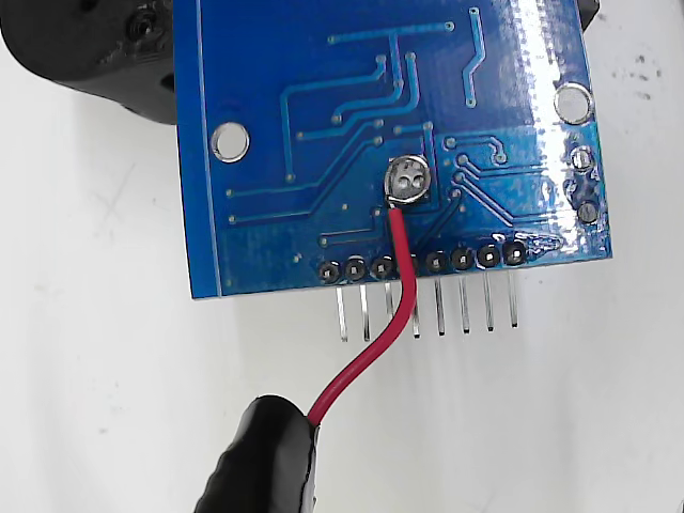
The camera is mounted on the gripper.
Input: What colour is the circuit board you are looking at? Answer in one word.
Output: Blue
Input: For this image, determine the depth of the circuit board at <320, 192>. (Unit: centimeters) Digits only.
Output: 14.7
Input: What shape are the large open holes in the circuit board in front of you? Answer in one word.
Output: Round
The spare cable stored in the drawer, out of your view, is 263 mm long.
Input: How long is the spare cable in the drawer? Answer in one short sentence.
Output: The spare cable is 263 mm long.
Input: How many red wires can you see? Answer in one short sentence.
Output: There is one red wire.
